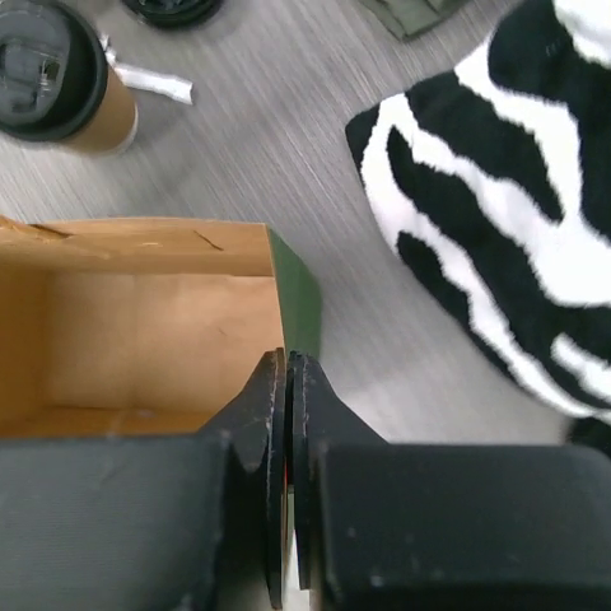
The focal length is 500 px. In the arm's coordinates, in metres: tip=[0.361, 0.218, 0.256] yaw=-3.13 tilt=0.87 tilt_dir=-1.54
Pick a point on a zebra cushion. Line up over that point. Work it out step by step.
Zebra cushion: pixel (533, 177)
Going straight down, the gripper lands at: (306, 328)
Offset right in the image ≈ 0.126 m
Offset up in the image ≈ 0.089 m
Image right, in the arm's axes = (cos(yaw), sin(yaw)) = (cos(-3.13), sin(-3.13)) = (-1.000, -0.012)
Image up, in the arm's axes = (-sin(yaw), cos(yaw)) = (0.012, -1.000)
Move = offset right × image right + offset up × image up = 0.126 × (-1.000, -0.012) + 0.089 × (0.012, -1.000) = (-0.125, -0.091) m
Goal = tip + move = (0.361, 0.218) + (-0.125, -0.091) = (0.236, 0.127) m
Distance to move = √((-0.125)² + (-0.091)²) = 0.155 m
Lined up before moving (within 0.02 m)? 0.155 ≥ 0.02, so no
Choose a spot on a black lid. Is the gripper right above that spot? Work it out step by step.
Black lid: pixel (36, 66)
Going straight down, the gripper lands at: (306, 328)
Offset right in the image ≈ -0.158 m
Offset up in the image ≈ 0.156 m
Image right, in the arm's axes = (cos(yaw), sin(yaw)) = (cos(-3.13), sin(-3.13)) = (-1.000, -0.012)
Image up, in the arm's axes = (-sin(yaw), cos(yaw)) = (0.012, -1.000)
Move = offset right × image right + offset up × image up = -0.158 × (-1.000, -0.012) + 0.156 × (0.012, -1.000) = (0.160, -0.154) m
Goal = tip + move = (0.361, 0.218) + (0.160, -0.154) = (0.521, 0.064) m
Distance to move = √(0.160² + (-0.154)²) = 0.222 m
Lined up (within 0.02 m)? 0.222 ≥ 0.02, so no
